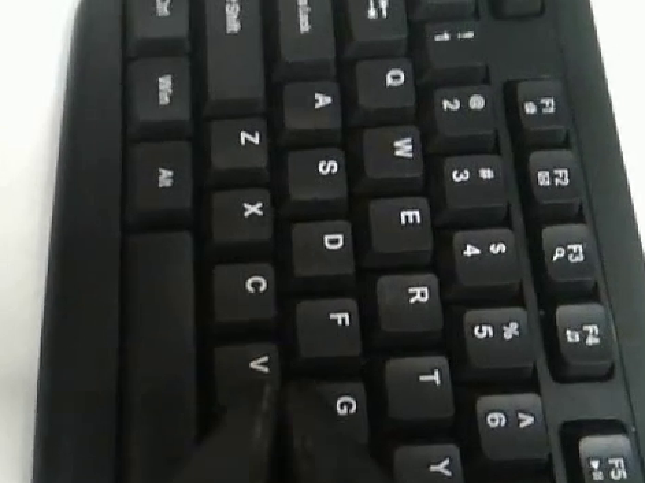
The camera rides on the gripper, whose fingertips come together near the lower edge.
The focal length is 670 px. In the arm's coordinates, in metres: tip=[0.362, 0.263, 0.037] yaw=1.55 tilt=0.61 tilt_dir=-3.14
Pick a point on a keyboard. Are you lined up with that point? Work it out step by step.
Keyboard: at (343, 184)
Spot straight below the gripper: (277, 462)
Error right in the picture ≈ 0.015 m
Error up in the picture ≈ 0.064 m
Picture right, in the arm's axes = (cos(yaw), sin(yaw)) = (cos(1.55), sin(1.55)) = (0.021, 1.000)
Picture up, in the arm's axes = (-sin(yaw), cos(yaw)) = (-1.000, 0.021)
Move = error right · picture right + error up · picture up = 0.015 · (0.021, 1.000) + 0.064 · (-1.000, 0.021) = (-0.064, 0.016) m
Target = tip + move = (0.362, 0.263) + (-0.064, 0.016) = (0.298, 0.279) m
Distance to move = √((-0.064)² + 0.016²) = 0.066 m
Lined up (within 0.02 m)? 0.066 ≥ 0.02, so no
